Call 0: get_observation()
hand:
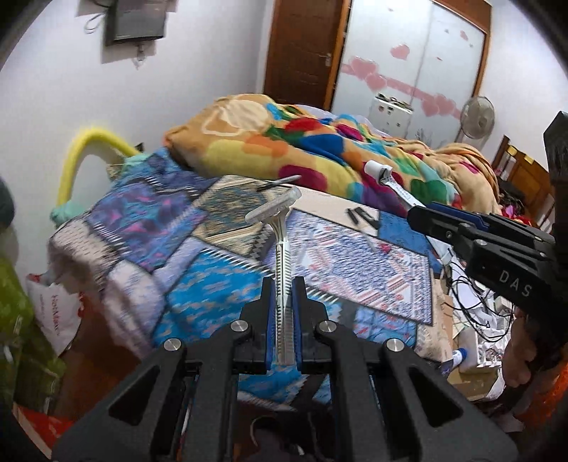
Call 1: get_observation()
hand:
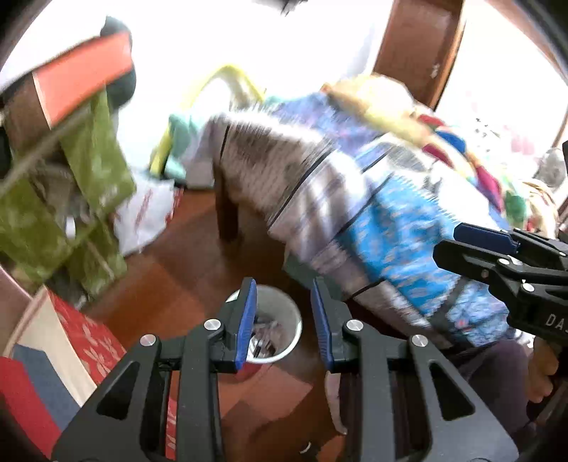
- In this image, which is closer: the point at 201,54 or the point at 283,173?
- the point at 283,173
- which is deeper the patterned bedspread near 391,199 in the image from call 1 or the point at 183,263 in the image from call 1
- the point at 183,263 in the image from call 1
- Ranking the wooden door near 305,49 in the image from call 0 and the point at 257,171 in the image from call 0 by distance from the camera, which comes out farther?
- the wooden door near 305,49 in the image from call 0
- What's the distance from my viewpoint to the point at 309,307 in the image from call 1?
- 68.7cm
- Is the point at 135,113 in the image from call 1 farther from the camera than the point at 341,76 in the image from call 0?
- no
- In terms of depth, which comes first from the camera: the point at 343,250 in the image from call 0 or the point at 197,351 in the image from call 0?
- the point at 197,351 in the image from call 0
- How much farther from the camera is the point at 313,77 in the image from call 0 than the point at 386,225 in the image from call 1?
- 182.8cm
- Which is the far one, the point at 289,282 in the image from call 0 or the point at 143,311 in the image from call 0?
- the point at 143,311 in the image from call 0
